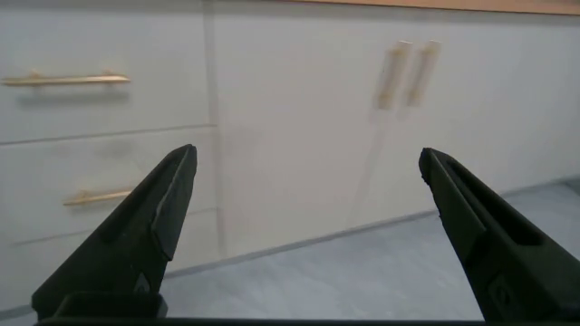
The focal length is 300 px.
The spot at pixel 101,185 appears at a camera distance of 568 mm.
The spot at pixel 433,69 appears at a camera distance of 673 mm.
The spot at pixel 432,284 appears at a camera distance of 966 mm.
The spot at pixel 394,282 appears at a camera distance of 957 mm.
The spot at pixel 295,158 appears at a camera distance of 714 mm.
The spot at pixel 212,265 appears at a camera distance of 918 mm.
